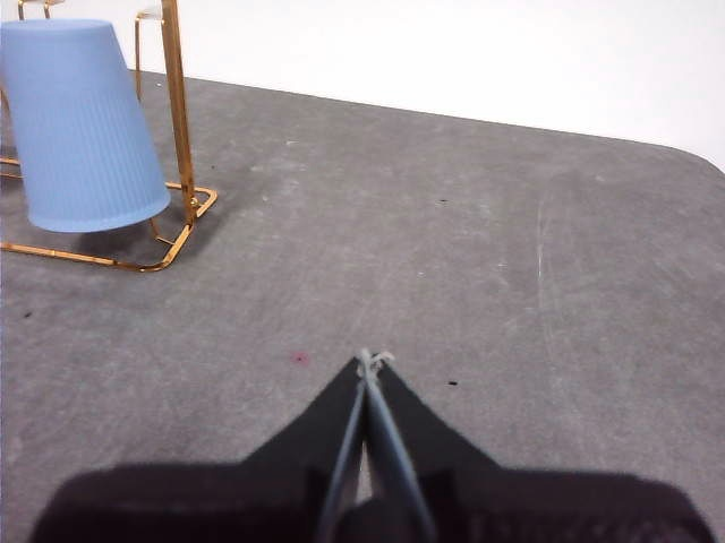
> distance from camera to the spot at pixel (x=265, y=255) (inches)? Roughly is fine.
15
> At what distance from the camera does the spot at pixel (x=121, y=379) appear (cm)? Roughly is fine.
26
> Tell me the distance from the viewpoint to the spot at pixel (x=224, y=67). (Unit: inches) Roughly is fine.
28
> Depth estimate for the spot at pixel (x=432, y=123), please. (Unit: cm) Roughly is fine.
68
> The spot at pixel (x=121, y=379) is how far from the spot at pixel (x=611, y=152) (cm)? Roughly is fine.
64
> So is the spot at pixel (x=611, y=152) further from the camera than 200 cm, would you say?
no
